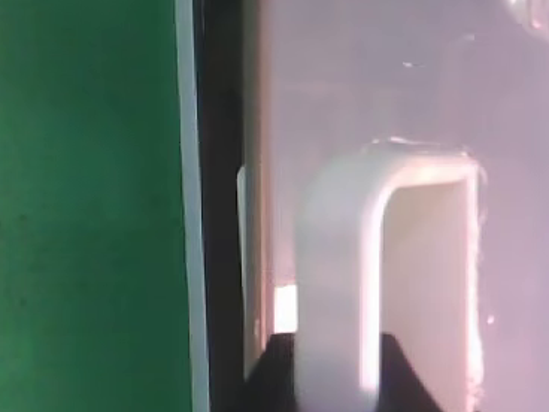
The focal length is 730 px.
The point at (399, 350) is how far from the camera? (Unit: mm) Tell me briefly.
Somewhere near 107 mm.

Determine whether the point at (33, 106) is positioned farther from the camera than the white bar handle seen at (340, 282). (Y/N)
Y

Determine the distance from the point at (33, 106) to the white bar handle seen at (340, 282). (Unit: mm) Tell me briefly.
approx 246 mm

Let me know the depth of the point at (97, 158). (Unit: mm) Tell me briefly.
About 337 mm from the camera.

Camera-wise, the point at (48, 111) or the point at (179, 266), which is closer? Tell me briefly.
Closer: the point at (48, 111)

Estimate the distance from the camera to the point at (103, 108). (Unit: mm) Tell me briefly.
342 mm or so.

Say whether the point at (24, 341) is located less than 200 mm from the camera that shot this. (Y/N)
N

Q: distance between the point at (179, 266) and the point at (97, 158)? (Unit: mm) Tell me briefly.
Roughly 75 mm in a straight line.

